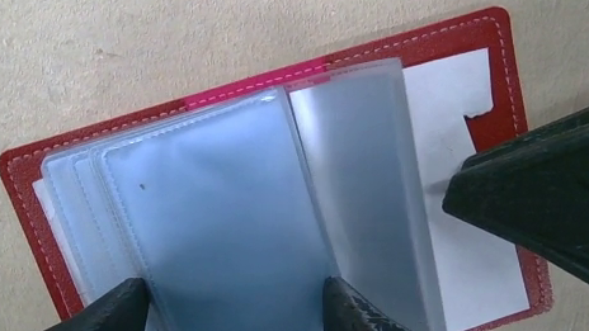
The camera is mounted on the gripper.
* **gripper lateral delta to the red cover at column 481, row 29:** 3.0 in to the right
* **the wallet distance along gripper axis:** 0.7 in
